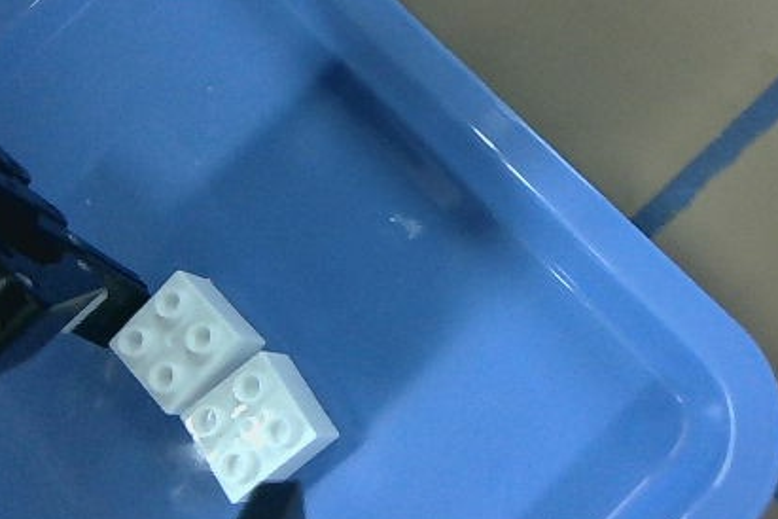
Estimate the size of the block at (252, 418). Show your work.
Actual size ≈ 3.4 cm
Edge pixels: (227, 379), (289, 475)
Size in the image = √((289 - 227)² + (475 - 379)²) = 114 px
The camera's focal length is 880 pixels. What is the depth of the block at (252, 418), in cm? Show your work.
Distance = focal length · actual size / size in the image = 880 · 3.4 / 114 = 26.2 cm
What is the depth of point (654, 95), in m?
0.288
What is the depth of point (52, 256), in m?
0.236
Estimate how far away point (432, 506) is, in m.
0.266
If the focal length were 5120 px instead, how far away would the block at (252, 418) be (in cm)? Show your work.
Distance = focal length · actual size / size in the image = 5120 · 3.4 / 114 = 152.7 cm
